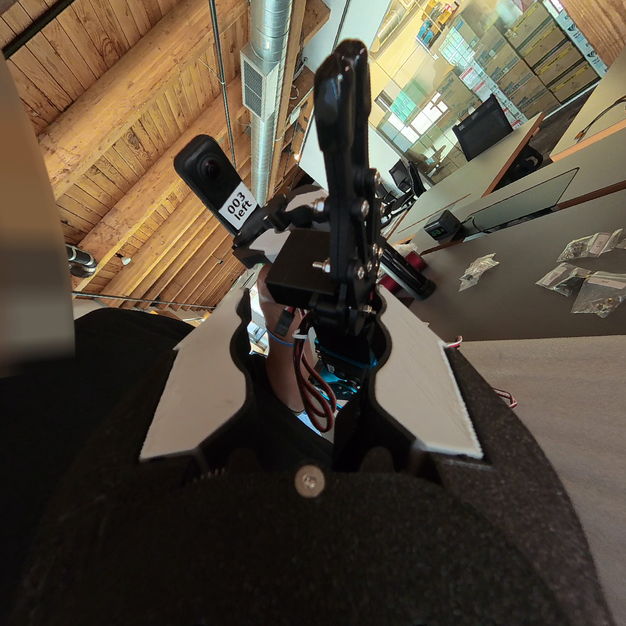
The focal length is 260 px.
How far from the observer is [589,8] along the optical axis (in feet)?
5.068

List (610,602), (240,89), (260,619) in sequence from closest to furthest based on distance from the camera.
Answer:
(260,619)
(610,602)
(240,89)

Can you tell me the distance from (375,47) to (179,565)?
5611mm

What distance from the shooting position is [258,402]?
361mm

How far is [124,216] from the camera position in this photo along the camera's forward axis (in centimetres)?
318.2

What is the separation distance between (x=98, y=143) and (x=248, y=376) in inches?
116.57

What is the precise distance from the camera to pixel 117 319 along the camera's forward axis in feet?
1.105

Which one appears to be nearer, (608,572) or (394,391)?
(394,391)

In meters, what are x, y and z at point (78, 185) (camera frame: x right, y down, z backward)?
(-2.293, -1.251, -2.567)

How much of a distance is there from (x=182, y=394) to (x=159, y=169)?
162.22 inches

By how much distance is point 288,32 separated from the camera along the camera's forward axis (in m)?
2.508

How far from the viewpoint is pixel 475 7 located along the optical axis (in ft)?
9.747

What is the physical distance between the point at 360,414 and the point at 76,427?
9.63 inches

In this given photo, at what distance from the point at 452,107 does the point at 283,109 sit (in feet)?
8.241

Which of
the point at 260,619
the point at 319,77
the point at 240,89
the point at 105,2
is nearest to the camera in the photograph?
the point at 260,619

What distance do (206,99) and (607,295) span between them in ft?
14.163

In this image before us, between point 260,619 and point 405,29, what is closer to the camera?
point 260,619

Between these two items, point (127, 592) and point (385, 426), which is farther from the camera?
point (385, 426)

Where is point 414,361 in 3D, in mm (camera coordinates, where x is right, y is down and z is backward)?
(33, 15, -84)

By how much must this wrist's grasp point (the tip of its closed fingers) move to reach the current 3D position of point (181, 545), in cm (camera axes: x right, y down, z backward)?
(-2.1, 5.4, 10.9)

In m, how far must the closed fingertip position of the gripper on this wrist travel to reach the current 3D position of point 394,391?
0.089

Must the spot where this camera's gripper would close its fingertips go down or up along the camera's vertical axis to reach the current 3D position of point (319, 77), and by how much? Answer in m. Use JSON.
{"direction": "up", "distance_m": 0.043}

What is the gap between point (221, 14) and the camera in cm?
228.6

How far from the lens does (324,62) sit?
0.216 ft

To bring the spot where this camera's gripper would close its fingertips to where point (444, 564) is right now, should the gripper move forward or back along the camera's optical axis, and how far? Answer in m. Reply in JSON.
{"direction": "back", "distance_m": 0.111}

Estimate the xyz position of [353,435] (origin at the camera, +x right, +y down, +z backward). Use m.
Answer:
(0.016, 0.047, -0.101)

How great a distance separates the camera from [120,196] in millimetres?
3141
